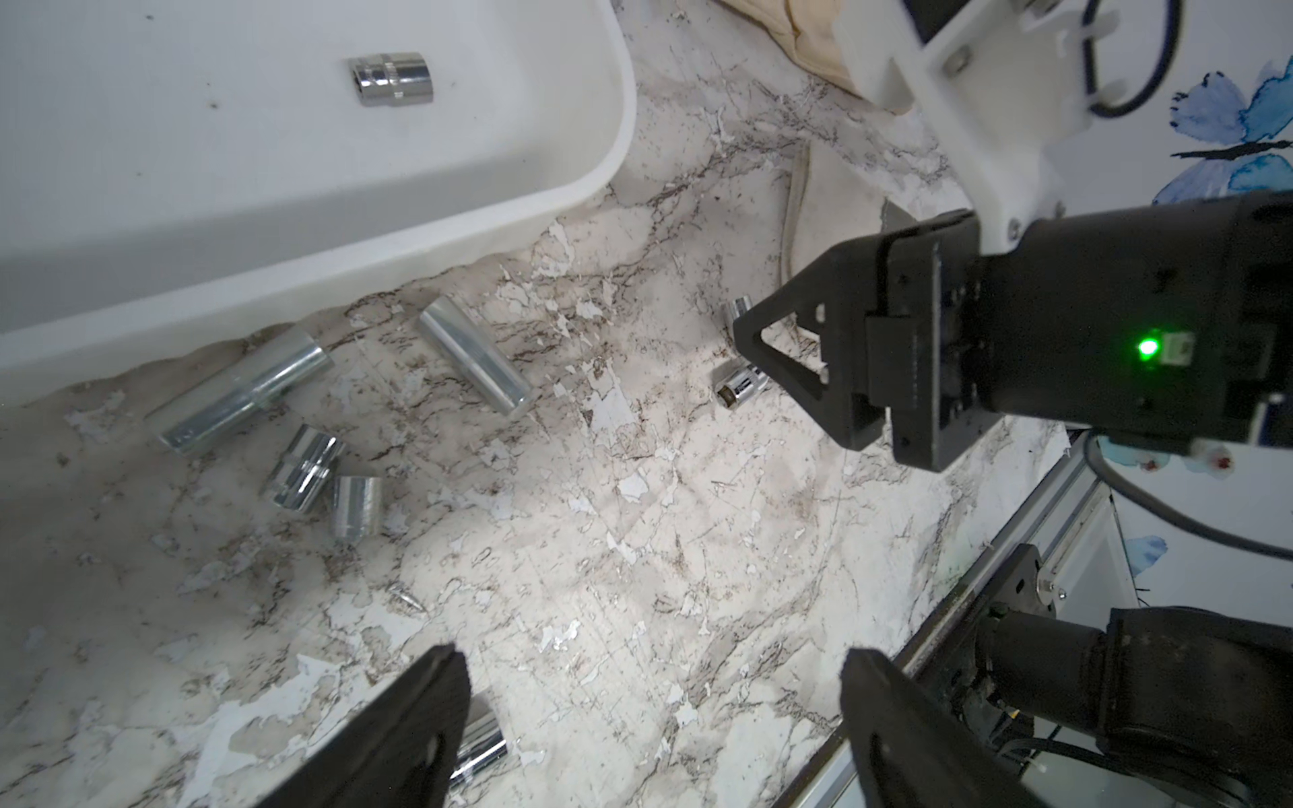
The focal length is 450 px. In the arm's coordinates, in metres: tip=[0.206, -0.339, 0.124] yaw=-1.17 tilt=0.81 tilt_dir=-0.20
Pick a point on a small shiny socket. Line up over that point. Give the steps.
Small shiny socket: pixel (303, 473)
Where the gripper would land: (514, 582)
Gap right in the picture ≈ -0.074 m
Gap up in the picture ≈ 0.040 m
Picture right, in the arm's axes = (cos(yaw), sin(yaw)) = (cos(-1.17), sin(-1.17)) = (0.390, -0.921)
Picture up, in the arm's axes = (-sin(yaw), cos(yaw)) = (0.921, 0.390)
Move = gap right · picture right + gap up · picture up = -0.074 · (0.390, -0.921) + 0.040 · (0.921, 0.390) = (0.008, 0.084) m
Goal = tip + move = (0.206, -0.339) + (0.008, 0.084) = (0.214, -0.255) m
Length of the move = √(0.008² + 0.084²) = 0.084 m
Lined up to begin with (within 0.02 m)? 0.084 ≥ 0.02, so no
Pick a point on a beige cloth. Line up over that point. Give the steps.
Beige cloth: pixel (810, 54)
Where the gripper would land: (514, 582)
Gap right in the picture ≈ 0.179 m
Gap up in the picture ≈ 0.315 m
Picture right, in the arm's axes = (cos(yaw), sin(yaw)) = (cos(-1.17), sin(-1.17)) = (0.390, -0.921)
Picture up, in the arm's axes = (-sin(yaw), cos(yaw)) = (0.921, 0.390)
Move = gap right · picture right + gap up · picture up = 0.179 · (0.390, -0.921) + 0.315 · (0.921, 0.390) = (0.360, -0.042) m
Goal = tip + move = (0.206, -0.339) + (0.360, -0.042) = (0.566, -0.381) m
Length of the move = √(0.360² + (-0.042)²) = 0.362 m
Lined up to begin with (within 0.02 m)? 0.362 ≥ 0.02, so no
